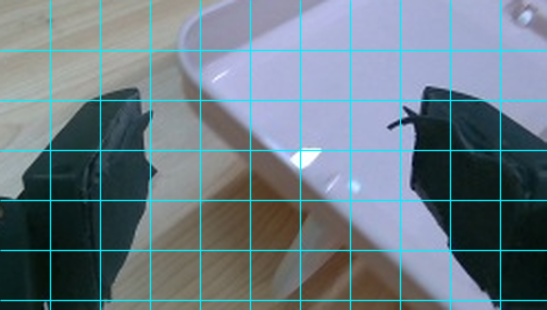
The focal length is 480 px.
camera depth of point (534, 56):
245 mm
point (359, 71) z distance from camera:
212 mm
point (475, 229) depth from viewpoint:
88 mm
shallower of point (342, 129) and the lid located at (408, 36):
Point (342, 129)
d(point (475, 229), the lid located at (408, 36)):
164 mm
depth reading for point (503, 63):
239 mm
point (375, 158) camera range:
190 mm
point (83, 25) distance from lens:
269 mm
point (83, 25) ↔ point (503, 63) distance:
227 mm
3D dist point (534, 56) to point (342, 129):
123 mm
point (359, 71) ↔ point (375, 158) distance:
44 mm
